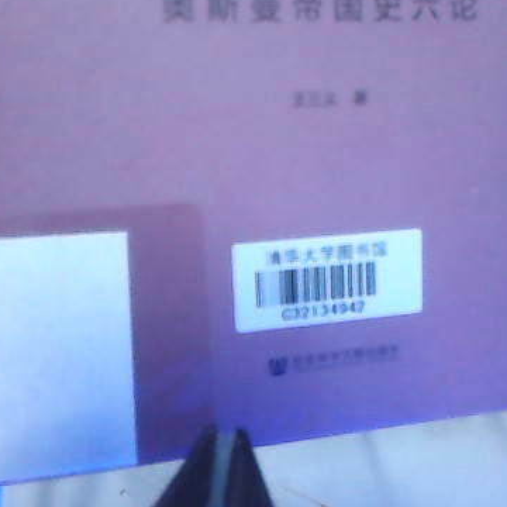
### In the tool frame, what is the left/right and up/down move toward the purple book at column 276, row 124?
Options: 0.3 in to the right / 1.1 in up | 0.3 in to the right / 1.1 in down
0.3 in to the right / 1.1 in up

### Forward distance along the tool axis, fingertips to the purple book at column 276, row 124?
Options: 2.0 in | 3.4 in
2.0 in

